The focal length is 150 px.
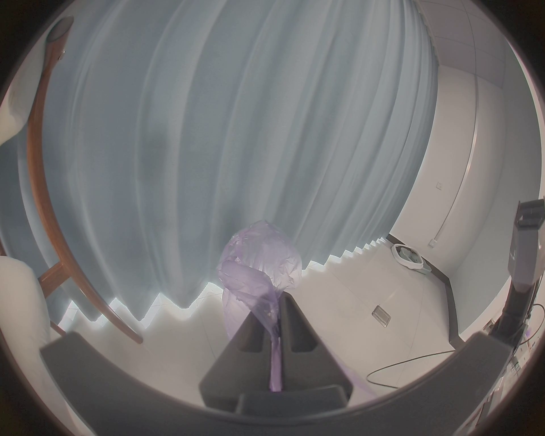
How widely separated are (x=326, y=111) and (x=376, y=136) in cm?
34.9

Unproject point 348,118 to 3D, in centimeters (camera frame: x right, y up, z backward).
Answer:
(25.8, 34.0, -40.7)

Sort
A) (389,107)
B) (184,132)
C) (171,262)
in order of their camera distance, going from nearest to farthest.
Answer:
(184,132) → (171,262) → (389,107)

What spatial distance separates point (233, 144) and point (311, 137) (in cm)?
24.5

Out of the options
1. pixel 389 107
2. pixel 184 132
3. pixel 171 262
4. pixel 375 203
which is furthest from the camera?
pixel 375 203

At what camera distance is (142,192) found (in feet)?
0.84

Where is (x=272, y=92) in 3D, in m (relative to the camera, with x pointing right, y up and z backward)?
(0.000, 0.284, -0.267)

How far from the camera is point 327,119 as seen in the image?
0.38m

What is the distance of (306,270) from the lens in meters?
0.86

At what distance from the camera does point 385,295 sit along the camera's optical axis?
75.4 centimetres

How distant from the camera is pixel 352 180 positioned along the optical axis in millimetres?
605

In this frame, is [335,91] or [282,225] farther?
[282,225]

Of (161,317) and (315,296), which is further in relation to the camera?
(315,296)

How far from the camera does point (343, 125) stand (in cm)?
38.2

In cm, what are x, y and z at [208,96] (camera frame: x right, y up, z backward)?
(-13.3, 25.6, -23.6)

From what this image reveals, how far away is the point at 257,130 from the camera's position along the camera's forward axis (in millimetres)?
300

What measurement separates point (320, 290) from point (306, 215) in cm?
46.8

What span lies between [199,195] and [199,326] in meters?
0.46

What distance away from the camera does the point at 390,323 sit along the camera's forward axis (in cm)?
56.2

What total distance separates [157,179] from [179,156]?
8.4 centimetres

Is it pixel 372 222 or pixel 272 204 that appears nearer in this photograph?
pixel 272 204

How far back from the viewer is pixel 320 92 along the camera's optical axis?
350mm

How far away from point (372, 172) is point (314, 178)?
41.8 cm
